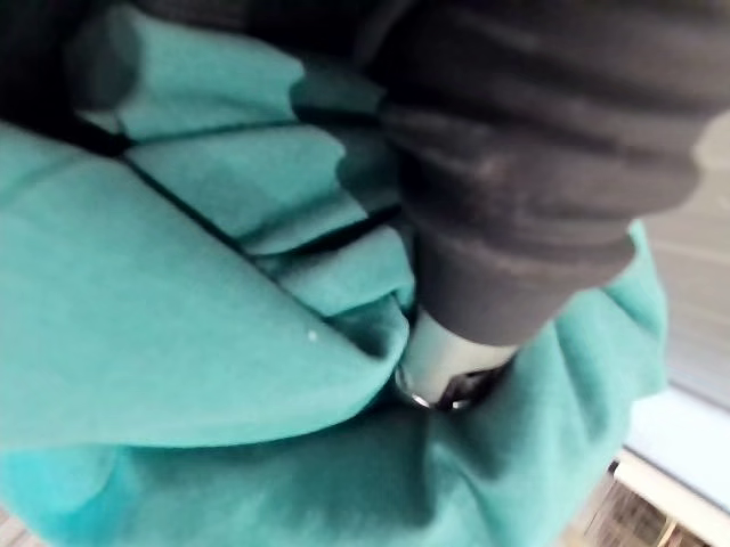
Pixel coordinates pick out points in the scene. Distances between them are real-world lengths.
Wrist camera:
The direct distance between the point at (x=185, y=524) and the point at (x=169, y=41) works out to 9.5 centimetres.
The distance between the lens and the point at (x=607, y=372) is 8.1 centimetres.
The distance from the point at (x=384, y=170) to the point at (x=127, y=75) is 5.2 centimetres.
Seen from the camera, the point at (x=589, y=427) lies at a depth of 8.4 centimetres.
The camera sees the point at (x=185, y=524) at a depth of 7.2 centimetres.
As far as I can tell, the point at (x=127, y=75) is 6.5 centimetres from the camera.
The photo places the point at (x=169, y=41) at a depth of 6.3 centimetres.
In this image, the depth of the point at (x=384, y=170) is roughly 7.4 centimetres.
